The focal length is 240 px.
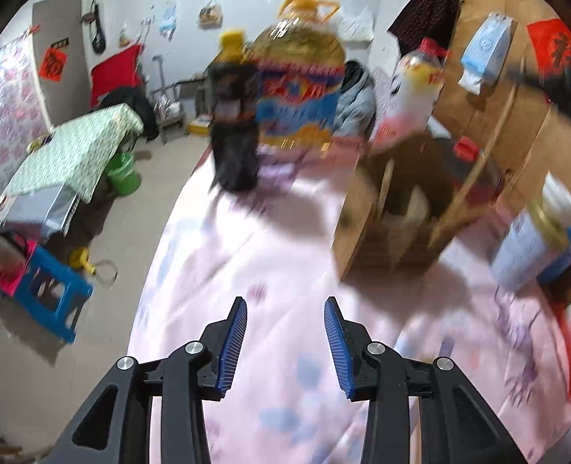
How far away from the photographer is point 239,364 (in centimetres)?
23.1

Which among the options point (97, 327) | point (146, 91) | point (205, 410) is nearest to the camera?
point (205, 410)

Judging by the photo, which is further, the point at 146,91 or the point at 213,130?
the point at 146,91

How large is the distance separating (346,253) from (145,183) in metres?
1.73

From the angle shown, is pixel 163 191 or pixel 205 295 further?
pixel 163 191

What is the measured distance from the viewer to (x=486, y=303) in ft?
0.96

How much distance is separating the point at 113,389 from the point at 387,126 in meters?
0.55

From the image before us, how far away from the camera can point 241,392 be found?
210 millimetres

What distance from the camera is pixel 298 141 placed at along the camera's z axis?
41.9 cm

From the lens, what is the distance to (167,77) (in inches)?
74.43

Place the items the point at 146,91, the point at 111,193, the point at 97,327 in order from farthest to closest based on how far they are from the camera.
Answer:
the point at 146,91, the point at 111,193, the point at 97,327

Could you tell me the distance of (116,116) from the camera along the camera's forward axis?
1.15 metres

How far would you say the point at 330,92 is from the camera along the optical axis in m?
0.35

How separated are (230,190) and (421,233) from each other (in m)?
0.31

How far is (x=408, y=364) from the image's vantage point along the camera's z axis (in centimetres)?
6.7

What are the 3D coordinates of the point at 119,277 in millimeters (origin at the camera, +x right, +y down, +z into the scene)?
(-916, 235, 1056)

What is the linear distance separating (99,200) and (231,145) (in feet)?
5.60

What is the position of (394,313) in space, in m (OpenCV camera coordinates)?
(0.147, 0.109, 0.283)

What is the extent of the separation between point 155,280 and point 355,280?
0.28 meters

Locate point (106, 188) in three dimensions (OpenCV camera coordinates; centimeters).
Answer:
(-137.2, -35.5, 142.2)

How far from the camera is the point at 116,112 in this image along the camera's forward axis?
114.7cm

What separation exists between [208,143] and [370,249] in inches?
78.56

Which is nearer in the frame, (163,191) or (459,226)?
(459,226)
